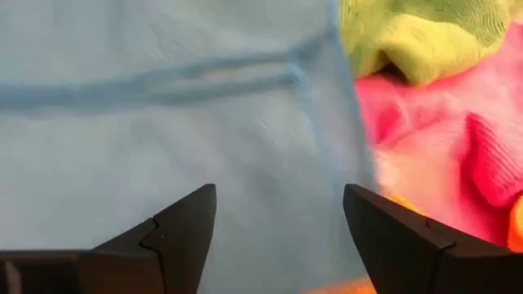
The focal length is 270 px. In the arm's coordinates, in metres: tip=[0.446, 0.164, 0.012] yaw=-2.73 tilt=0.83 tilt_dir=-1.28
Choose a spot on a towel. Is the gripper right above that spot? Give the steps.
Towel: pixel (433, 36)
Where the gripper would land: (274, 208)
Offset right in the picture ≈ 0.088 m
Offset up in the picture ≈ 0.094 m
Picture right, in the arm's axes = (cos(yaw), sin(yaw)) = (cos(-2.73), sin(-2.73)) = (-0.916, -0.400)
Picture up, in the arm's axes = (-sin(yaw), cos(yaw)) = (0.400, -0.916)
Move = offset right · picture right + offset up · picture up = 0.088 · (-0.916, -0.400) + 0.094 · (0.400, -0.916) = (-0.043, -0.121) m
Goal = tip + move = (0.446, 0.164) + (-0.043, -0.121) = (0.403, 0.043) m
Length of the move = √((-0.043)² + (-0.121)²) = 0.128 m
Lined up (within 0.02 m)? 0.128 ≥ 0.02, so no
